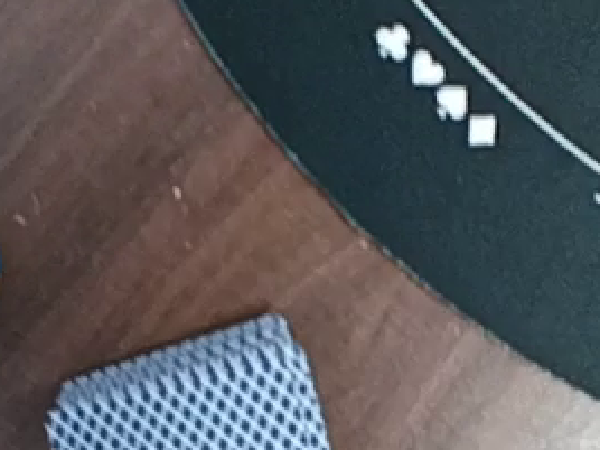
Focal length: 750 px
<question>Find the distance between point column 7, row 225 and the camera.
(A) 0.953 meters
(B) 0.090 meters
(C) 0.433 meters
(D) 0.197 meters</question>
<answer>(D) 0.197 meters</answer>
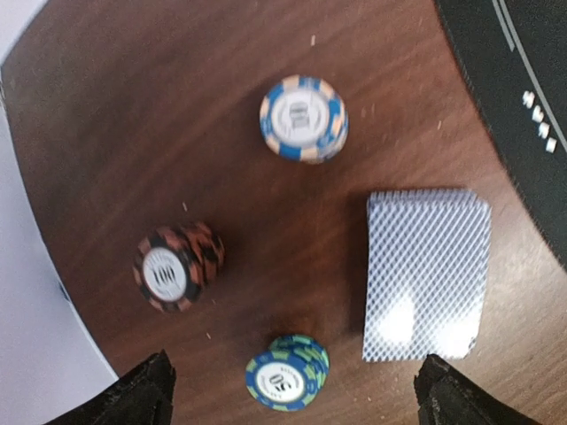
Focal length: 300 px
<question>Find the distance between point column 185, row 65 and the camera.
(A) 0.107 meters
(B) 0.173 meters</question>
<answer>(B) 0.173 meters</answer>
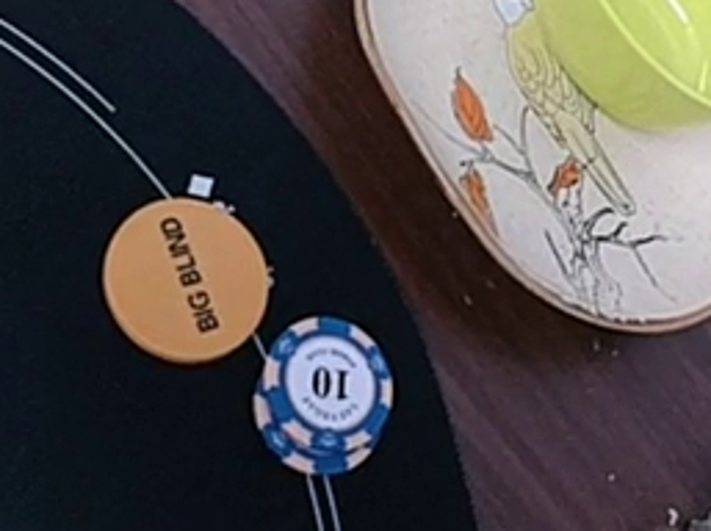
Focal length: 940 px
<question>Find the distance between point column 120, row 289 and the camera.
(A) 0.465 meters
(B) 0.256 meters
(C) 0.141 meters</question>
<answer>(B) 0.256 meters</answer>
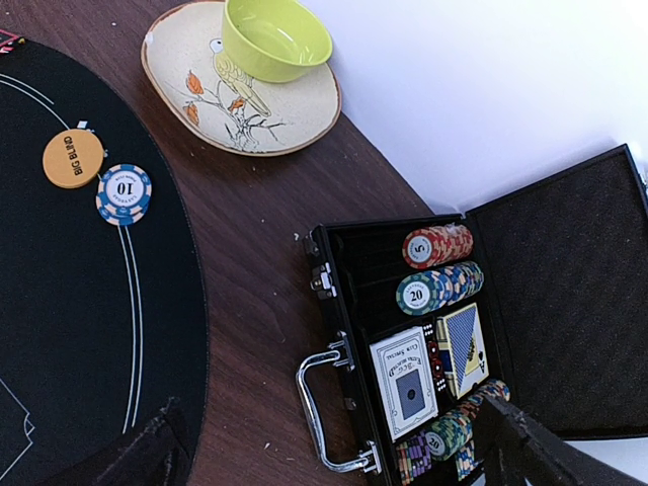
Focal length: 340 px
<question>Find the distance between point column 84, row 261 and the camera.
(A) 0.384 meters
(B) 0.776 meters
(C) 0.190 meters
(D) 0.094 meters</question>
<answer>(C) 0.190 meters</answer>
